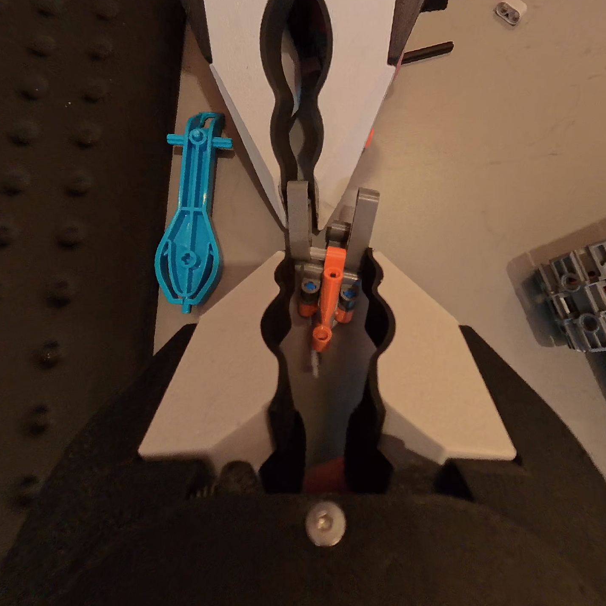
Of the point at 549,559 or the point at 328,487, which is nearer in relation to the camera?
the point at 549,559

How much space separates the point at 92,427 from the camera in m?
0.071

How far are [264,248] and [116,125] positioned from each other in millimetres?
78

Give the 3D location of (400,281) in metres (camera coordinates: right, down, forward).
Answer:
(0.032, -0.007, 0.108)

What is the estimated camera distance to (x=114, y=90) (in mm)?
149

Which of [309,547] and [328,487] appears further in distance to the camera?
[328,487]

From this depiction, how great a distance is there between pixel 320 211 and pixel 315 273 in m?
0.026

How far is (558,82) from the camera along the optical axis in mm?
174

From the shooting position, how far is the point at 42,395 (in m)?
0.126

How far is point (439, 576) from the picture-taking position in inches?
1.77

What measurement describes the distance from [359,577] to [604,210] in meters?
0.204

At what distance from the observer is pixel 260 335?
9.0 cm

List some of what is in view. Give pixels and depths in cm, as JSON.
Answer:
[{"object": "black axle", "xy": [427, 50], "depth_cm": 17.3}, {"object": "grey table", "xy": [496, 143], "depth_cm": 16.7}]

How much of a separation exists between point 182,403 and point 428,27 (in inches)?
8.94

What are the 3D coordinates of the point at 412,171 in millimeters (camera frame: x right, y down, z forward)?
(56, -67, 165)

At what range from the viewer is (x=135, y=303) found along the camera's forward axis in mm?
140

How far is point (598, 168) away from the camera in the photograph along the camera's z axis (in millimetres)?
164
